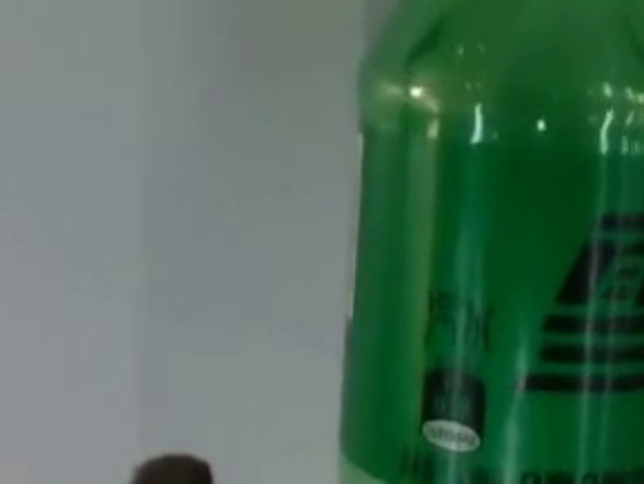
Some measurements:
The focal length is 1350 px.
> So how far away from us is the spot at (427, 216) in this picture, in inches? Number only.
8.7
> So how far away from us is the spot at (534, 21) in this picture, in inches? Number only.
8.7
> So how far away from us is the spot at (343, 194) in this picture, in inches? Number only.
11.0
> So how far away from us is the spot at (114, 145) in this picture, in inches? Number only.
11.2
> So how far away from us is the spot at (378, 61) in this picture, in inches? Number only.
9.3
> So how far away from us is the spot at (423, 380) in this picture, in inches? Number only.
8.9
